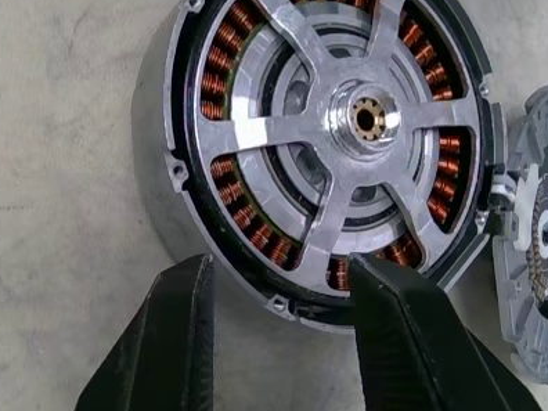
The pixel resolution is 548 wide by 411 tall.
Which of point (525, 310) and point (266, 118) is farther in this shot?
point (525, 310)

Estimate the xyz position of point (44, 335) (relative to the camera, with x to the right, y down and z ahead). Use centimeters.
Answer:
(-4.6, 2.6, 10.5)

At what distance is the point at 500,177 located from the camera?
0.145 metres

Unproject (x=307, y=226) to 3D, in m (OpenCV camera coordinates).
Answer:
(0.007, 0.005, 0.121)

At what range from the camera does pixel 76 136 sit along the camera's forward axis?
0.112 m

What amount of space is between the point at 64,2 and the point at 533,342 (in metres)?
0.150

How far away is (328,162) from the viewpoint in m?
0.123

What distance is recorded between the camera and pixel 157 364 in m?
0.066

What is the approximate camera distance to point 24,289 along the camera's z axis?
0.340ft

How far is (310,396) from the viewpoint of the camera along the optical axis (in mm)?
133

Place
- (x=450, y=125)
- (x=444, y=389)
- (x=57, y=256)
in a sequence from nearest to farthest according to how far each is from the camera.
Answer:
(x=444, y=389)
(x=57, y=256)
(x=450, y=125)

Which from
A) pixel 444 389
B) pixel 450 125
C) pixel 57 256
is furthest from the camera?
pixel 450 125

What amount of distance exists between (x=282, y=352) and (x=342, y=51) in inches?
2.86

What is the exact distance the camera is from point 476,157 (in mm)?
144

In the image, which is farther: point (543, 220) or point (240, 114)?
point (543, 220)

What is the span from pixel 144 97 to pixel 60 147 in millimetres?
21

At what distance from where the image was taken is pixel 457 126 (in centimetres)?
14.3

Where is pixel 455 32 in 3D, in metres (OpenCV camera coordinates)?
(0.046, -0.044, 0.145)

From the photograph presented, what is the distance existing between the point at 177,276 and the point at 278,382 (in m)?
0.055

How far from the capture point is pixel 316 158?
0.123 m

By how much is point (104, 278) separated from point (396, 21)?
0.092 meters

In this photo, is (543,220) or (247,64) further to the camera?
(543,220)

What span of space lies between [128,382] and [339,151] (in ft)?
0.248
